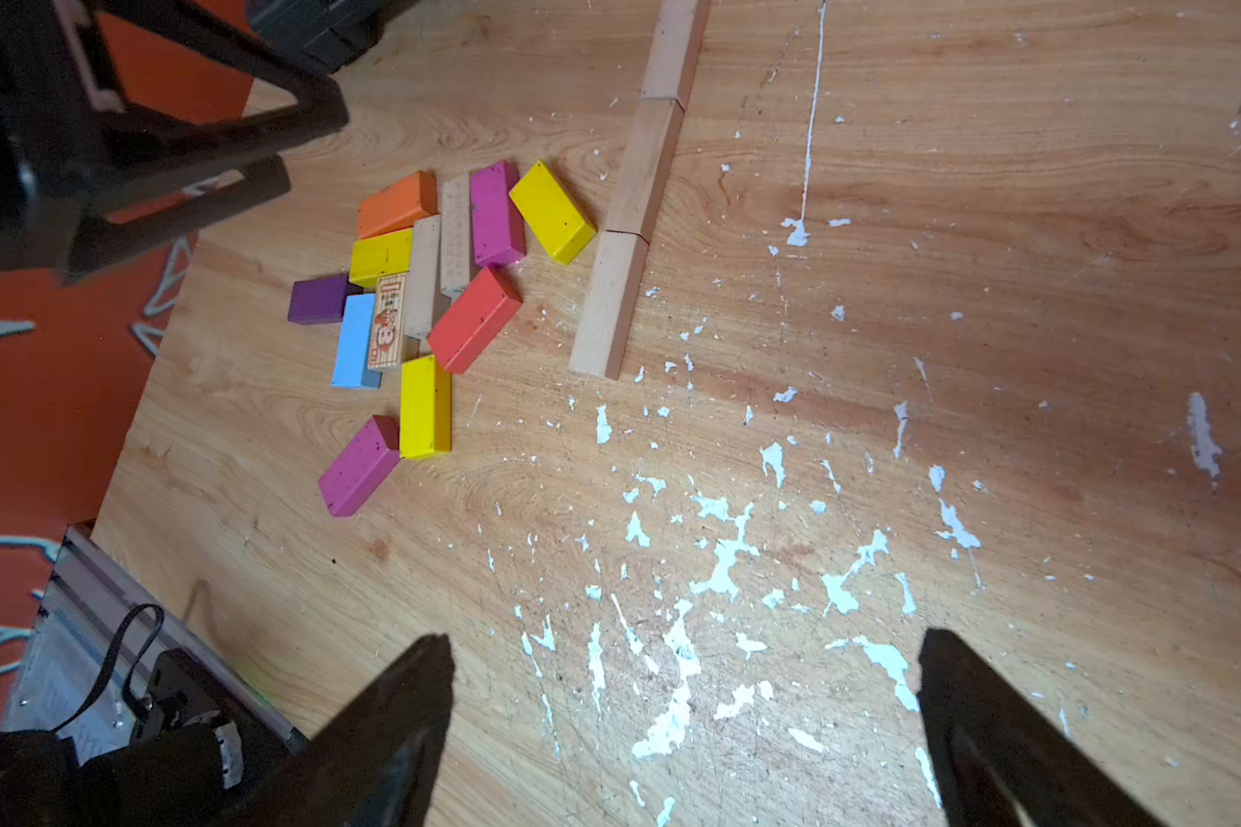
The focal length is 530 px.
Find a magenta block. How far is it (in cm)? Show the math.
Pixel: (359, 464)
Endpoints: (327, 508), (397, 425)
Apparent span = √((397 - 327)² + (508 - 425)²) = 109 px
Actual span ≈ 6.7 cm
Distance = focal length · actual span / apparent span = 530 · 6.7 / 109 = 32.6 cm
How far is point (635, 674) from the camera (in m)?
0.260
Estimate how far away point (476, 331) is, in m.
0.324
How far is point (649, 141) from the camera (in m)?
0.306
